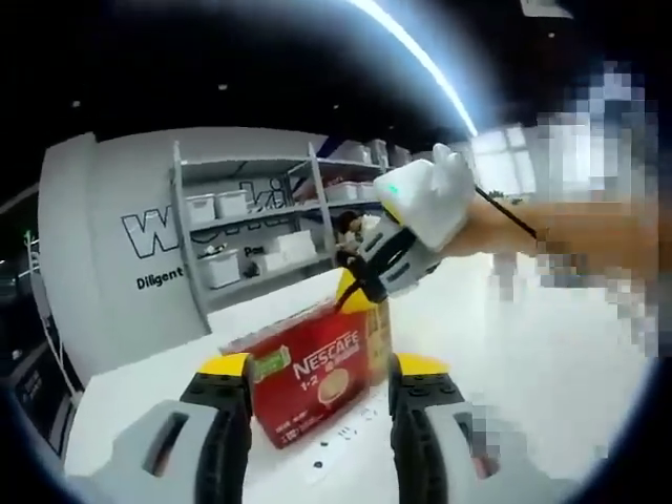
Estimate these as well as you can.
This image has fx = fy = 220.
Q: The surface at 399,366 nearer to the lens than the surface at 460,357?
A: Yes.
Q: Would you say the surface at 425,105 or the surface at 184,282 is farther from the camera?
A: The surface at 425,105.
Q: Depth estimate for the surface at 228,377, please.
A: About 7.9 centimeters.
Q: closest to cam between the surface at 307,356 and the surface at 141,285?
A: The surface at 307,356.
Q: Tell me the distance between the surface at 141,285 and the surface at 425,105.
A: About 445.6 centimeters.
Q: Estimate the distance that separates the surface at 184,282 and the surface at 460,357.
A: About 227.4 centimeters.
